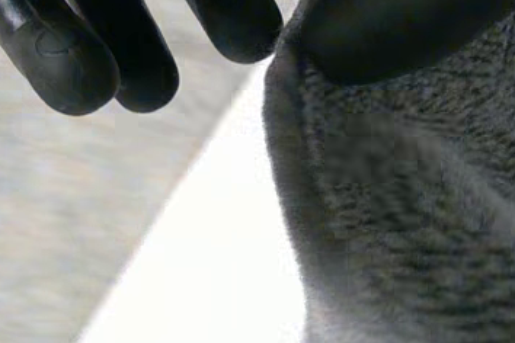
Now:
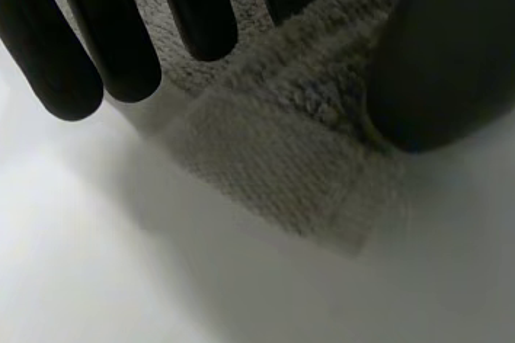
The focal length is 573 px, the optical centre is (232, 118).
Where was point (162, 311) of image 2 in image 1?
out of view
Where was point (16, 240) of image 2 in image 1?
out of view
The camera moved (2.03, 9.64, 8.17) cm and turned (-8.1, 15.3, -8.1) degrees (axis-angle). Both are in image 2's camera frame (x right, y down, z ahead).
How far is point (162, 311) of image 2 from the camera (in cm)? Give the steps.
In image 1: out of view, so can't triangulate
Depth by eye ≈ 12.3 cm
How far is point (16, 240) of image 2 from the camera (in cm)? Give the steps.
In image 1: out of view, so can't triangulate
Depth by eye ≈ 18.0 cm
